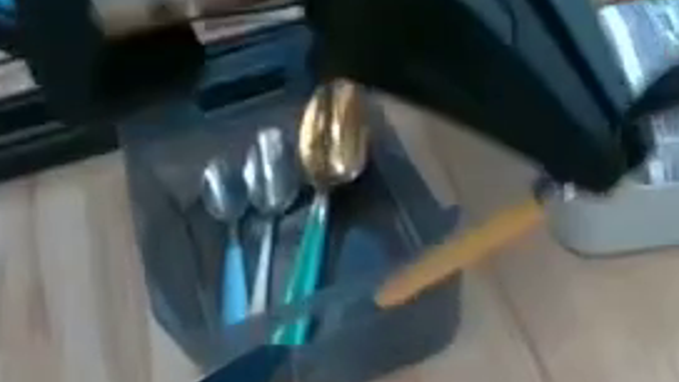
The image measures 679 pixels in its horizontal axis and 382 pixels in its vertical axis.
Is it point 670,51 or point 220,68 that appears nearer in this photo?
point 670,51

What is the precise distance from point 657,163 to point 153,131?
281 millimetres

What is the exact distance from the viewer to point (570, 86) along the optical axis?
169 mm

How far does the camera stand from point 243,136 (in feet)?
1.68

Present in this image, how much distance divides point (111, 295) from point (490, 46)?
353 millimetres

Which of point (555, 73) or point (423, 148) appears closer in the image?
point (555, 73)

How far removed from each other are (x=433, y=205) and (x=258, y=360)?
0.35 metres

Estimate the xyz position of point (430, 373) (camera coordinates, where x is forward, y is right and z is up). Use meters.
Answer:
(0.389, 0.045, -0.089)

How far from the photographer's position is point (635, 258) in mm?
414

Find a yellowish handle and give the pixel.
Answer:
(458, 255)

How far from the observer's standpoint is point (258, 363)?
0.328 feet

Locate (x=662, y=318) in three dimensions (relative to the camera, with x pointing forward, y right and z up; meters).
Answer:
(0.382, 0.160, -0.063)

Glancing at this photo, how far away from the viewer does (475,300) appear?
0.42 meters

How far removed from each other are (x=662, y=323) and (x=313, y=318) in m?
0.17

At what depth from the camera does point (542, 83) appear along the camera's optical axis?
16.8 cm

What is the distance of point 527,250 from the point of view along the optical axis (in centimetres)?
43.3

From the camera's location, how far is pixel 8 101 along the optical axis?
0.61 meters

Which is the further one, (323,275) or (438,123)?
(438,123)
